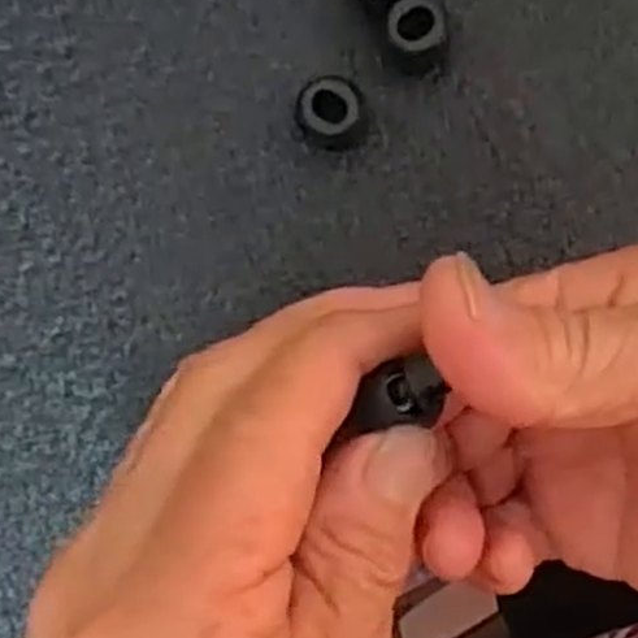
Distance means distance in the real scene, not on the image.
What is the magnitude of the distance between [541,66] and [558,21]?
0.01 metres

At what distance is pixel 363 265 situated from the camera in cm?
25.7

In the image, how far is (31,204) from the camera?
0.27 metres

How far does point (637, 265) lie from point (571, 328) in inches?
1.45

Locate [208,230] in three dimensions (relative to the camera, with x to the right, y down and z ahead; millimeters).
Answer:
(-27, -22, 262)

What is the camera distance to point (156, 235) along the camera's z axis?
263 mm

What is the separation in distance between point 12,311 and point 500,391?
0.15 metres

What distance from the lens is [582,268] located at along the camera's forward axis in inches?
7.89

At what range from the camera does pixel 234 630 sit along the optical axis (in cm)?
14.2

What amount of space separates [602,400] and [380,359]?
0.04 metres

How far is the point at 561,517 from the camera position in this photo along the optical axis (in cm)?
21.6

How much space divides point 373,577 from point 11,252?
0.14 meters

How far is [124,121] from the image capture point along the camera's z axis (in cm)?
26.6

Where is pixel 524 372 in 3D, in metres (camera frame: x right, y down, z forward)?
(0.036, 0.009, 0.164)

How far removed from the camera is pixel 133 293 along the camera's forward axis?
263 millimetres

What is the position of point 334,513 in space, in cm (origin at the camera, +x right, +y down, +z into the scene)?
(0.3, 3.6, 17.5)

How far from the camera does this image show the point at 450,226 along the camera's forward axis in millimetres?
255

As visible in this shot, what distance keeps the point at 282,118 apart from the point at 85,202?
5.6 cm
